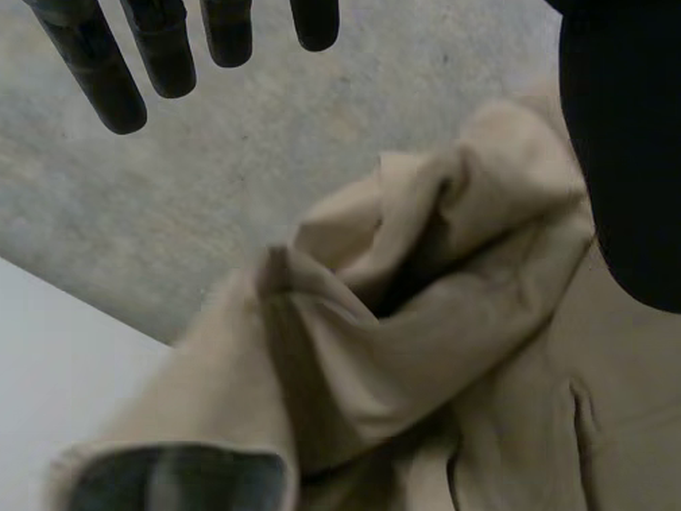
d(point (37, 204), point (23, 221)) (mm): 19
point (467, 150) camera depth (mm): 203
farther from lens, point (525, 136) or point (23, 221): point (23, 221)
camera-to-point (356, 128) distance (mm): 485
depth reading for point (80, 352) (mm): 426
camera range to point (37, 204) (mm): 447
